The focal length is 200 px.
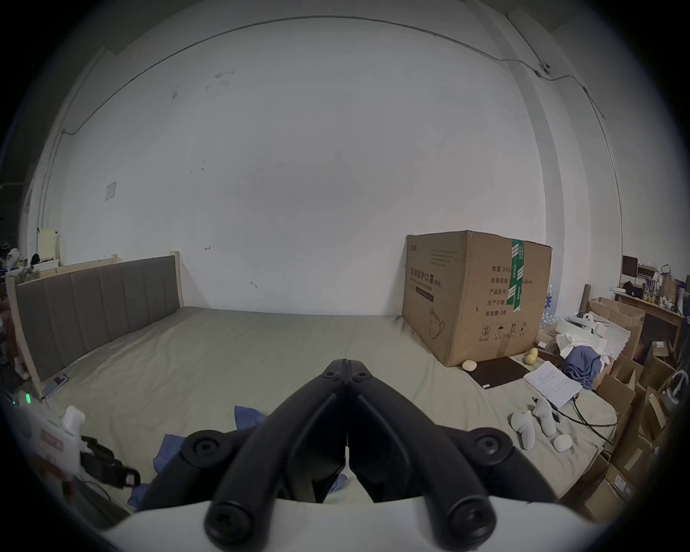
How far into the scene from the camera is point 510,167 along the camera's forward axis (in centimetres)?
111.0

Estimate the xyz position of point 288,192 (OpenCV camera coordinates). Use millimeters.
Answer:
(-333, -498, 1116)

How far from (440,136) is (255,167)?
1.235 metres

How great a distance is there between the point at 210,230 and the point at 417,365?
4.494 feet

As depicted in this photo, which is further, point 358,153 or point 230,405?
point 358,153

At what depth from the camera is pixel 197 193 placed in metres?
1.073

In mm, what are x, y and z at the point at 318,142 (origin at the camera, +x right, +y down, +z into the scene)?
(-162, -818, 1074)

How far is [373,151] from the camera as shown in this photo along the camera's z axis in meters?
1.097

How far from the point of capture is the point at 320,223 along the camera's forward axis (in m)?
1.156

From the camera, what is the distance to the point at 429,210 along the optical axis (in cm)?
116.8

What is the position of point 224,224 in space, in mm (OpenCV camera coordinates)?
(-756, -329, 1122)

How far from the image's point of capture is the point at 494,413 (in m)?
0.381

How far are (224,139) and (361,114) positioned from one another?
0.927 m

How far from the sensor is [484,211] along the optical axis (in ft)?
3.834

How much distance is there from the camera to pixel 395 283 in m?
1.235

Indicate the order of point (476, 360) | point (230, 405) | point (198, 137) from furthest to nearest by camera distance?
point (198, 137)
point (476, 360)
point (230, 405)

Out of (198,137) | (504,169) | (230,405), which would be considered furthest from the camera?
(504,169)

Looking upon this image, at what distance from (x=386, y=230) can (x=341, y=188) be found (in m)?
0.364

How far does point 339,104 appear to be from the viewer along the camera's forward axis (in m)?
1.033

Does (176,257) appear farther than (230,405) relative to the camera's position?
Yes

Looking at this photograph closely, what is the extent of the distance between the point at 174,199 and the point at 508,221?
2466mm

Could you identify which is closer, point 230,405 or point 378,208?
point 230,405

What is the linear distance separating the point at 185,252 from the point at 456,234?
5.163ft
